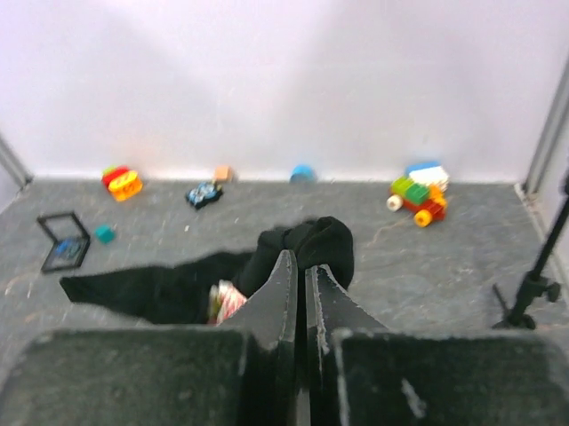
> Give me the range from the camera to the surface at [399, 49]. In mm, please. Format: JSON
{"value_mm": 629}
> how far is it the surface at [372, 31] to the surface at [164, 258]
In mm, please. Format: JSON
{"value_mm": 532}
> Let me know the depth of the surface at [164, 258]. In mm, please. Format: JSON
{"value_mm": 708}
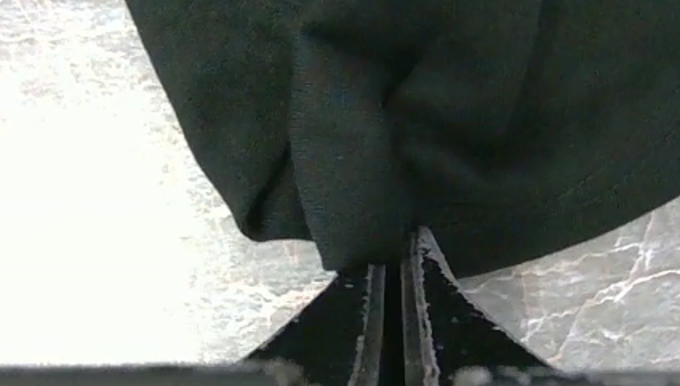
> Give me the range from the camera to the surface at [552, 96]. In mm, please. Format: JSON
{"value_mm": 142}
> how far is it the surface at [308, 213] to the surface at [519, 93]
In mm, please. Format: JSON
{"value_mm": 50}
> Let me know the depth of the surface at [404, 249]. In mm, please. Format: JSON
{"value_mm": 129}
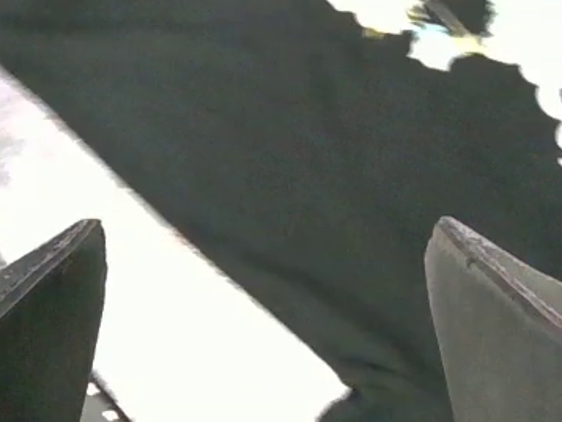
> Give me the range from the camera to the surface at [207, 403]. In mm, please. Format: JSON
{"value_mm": 348}
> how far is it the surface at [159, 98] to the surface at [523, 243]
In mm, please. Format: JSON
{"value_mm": 217}
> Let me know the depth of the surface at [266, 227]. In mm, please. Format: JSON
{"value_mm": 341}
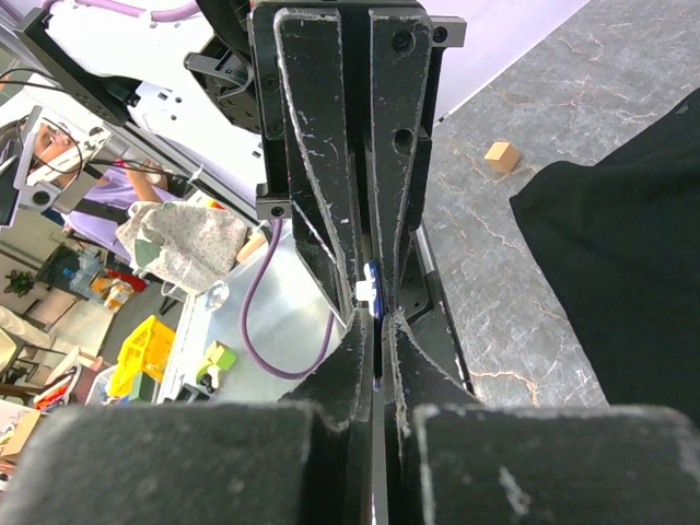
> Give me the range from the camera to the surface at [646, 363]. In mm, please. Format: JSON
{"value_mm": 310}
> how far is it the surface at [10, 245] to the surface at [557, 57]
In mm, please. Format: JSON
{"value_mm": 5345}
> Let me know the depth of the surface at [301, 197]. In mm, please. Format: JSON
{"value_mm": 204}
